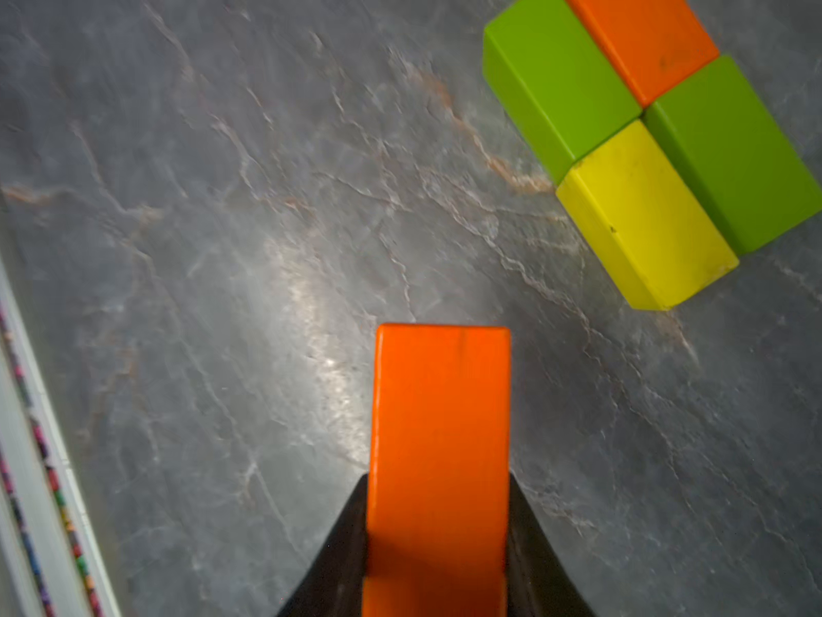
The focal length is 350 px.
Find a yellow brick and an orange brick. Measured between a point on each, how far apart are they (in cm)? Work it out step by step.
Yellow brick: pixel (645, 214), depth ≈ 12.4 cm
Orange brick: pixel (645, 49), depth ≈ 12.6 cm
Gap across the image ≈ 5.6 cm
Depth gap = 12.6 - 12.4 = 0.2 cm
Total distance = √(gap across the image² + depth gap²) = √(5.6² + 0.2²) = 5.6 cm
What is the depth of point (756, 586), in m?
0.145
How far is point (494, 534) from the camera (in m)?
0.064
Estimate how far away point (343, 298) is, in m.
0.169
